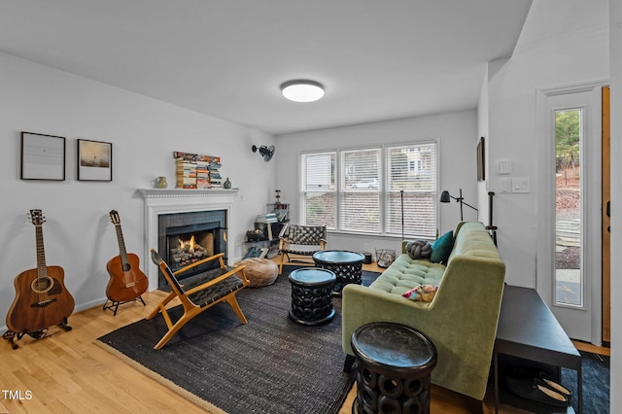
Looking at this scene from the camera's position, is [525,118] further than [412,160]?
No

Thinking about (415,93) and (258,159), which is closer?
(415,93)

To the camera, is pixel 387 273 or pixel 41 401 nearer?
pixel 41 401

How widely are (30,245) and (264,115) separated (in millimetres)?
3154

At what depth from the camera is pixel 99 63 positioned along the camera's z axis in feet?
8.54

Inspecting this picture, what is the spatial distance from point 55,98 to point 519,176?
4538mm

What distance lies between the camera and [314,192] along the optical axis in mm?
5480

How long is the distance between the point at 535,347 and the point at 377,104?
10.7 feet

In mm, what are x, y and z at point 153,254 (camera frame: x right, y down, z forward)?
(-1335, 398, 2291)

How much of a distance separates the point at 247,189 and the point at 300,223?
1.29m

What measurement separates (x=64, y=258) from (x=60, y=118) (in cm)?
142

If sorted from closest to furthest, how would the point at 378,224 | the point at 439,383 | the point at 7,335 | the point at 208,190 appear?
1. the point at 439,383
2. the point at 7,335
3. the point at 208,190
4. the point at 378,224

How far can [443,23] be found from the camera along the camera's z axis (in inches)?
79.2

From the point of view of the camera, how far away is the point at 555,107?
240 centimetres

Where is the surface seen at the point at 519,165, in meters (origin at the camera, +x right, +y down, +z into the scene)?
(1.92, -0.38, 2.49)

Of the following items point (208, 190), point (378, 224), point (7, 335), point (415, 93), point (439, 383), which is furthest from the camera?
point (378, 224)

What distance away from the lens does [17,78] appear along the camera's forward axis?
2.47 metres

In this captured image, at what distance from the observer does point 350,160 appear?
5094mm

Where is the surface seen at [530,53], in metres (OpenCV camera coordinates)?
(1.96, -1.37, 2.42)

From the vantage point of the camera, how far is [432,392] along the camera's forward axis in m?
1.76

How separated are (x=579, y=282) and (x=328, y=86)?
3.10 m

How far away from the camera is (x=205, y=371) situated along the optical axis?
75.4 inches

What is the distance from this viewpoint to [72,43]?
2254 millimetres
